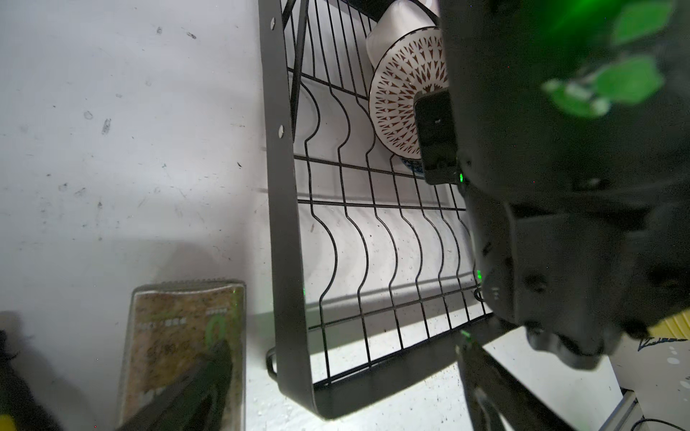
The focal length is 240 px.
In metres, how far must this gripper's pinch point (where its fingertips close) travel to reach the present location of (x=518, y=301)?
0.067

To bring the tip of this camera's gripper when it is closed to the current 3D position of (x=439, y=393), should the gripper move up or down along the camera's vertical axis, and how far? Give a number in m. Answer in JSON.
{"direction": "down", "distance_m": 0.122}

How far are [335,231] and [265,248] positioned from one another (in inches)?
2.47

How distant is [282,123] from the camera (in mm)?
154

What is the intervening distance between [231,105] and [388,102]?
15.7 cm

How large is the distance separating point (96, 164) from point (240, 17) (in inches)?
7.65

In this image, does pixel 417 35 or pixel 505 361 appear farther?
pixel 505 361

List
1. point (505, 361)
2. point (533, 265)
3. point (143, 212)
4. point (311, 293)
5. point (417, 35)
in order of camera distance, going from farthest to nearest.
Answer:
point (505, 361) > point (417, 35) > point (311, 293) > point (143, 212) > point (533, 265)

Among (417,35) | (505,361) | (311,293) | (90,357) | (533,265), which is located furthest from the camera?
(505,361)

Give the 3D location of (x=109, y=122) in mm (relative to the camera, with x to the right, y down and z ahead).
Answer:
(-157, -55, 162)

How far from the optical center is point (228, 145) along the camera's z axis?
0.657 feet

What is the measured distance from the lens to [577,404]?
38.4 cm

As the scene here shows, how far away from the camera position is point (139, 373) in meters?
0.102

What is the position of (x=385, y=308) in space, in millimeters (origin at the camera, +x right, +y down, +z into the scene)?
(37, 82, 216)

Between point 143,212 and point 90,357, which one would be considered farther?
point 143,212

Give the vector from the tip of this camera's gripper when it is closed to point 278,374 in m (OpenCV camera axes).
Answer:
(-0.039, 0.041, 0.051)

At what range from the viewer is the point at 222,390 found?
0.289ft

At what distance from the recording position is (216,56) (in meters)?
0.221

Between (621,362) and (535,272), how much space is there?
0.772m

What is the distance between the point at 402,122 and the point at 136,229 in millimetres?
247

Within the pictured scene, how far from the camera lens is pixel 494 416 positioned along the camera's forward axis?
76mm

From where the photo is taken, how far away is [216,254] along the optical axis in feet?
0.564

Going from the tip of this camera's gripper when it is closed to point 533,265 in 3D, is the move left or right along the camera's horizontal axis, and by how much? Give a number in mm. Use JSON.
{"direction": "right", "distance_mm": 60}

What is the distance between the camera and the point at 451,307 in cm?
27.9

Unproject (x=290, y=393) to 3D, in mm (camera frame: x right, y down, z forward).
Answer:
(-29, 93, 131)

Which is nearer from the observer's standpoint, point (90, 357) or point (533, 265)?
point (533, 265)

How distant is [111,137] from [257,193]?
97 mm
